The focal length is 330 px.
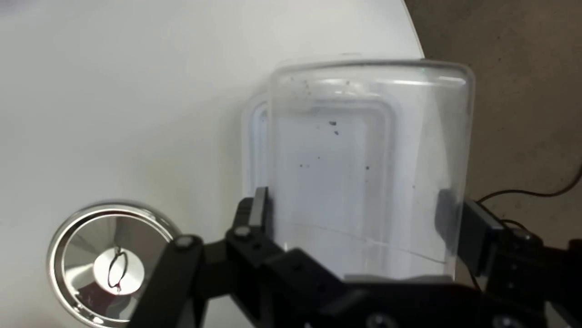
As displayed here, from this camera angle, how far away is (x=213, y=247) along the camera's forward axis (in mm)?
118

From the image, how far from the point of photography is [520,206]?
0.973 meters

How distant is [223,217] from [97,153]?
0.312ft

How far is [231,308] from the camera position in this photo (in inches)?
9.77

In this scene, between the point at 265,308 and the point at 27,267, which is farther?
the point at 27,267

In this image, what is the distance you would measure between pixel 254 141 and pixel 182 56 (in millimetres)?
72

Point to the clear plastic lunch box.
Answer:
[373, 84]

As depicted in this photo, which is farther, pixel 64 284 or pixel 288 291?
pixel 64 284

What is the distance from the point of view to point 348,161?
0.197 m

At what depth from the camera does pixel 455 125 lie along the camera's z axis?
0.188 metres

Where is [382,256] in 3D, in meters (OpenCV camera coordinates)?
(0.056, 0.057, 0.207)

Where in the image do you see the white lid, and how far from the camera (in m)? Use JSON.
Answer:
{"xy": [255, 141], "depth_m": 0.222}

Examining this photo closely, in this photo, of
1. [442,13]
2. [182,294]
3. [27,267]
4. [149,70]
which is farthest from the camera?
[442,13]

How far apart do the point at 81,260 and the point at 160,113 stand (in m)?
0.120

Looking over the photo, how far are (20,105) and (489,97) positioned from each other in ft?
3.359

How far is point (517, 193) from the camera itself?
967 mm

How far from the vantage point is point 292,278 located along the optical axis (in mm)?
89

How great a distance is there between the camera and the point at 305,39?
217 millimetres

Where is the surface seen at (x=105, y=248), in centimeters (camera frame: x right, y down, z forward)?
(-13.1, 5.9, 23.6)
